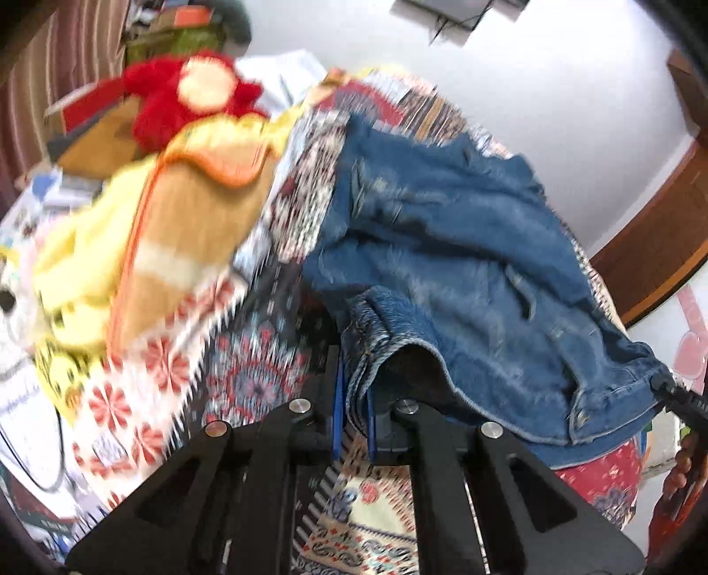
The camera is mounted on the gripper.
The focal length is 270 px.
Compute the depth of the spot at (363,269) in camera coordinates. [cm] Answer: approx. 26.3 cm
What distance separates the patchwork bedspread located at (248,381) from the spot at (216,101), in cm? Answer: approx. 43.5 cm
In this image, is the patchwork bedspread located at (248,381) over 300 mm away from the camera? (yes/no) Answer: no
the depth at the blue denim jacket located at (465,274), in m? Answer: approx. 0.278 m
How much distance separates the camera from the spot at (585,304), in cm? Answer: approx. 32.0 cm
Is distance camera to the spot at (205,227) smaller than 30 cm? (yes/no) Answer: yes
